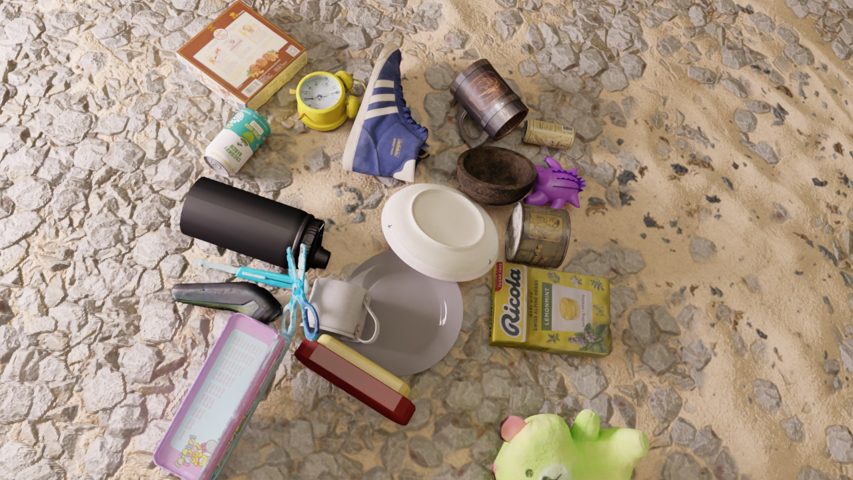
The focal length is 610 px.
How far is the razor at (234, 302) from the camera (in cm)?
83.1
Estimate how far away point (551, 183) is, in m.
0.934
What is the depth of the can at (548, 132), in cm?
100.5
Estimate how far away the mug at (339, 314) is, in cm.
81.6
